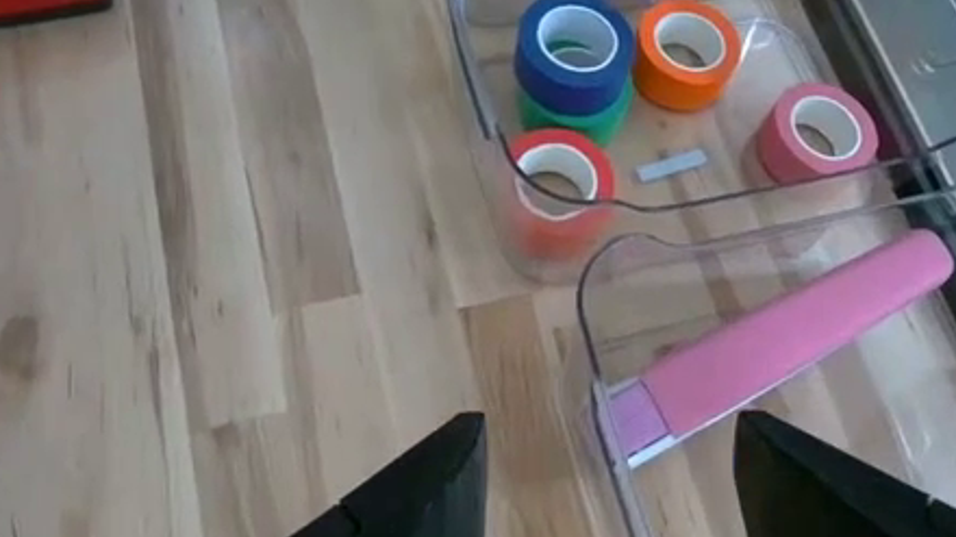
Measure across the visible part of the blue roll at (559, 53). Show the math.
Actual span ≈ 6.3 cm
Edge pixels: (516, 53), (635, 53)
Span in pixels = 635 - 516 = 119 px
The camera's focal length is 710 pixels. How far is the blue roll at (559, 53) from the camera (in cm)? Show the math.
Depth = focal length · actual span / span in pixels = 710 · 6.3 / 119 = 37.6 cm
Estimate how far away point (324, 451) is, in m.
0.325
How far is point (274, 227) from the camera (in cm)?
35.8
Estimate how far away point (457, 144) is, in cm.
39.2
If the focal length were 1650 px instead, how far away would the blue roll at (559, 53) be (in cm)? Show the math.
Depth = focal length · actual span / span in pixels = 1650 · 6.3 / 119 = 87.4 cm
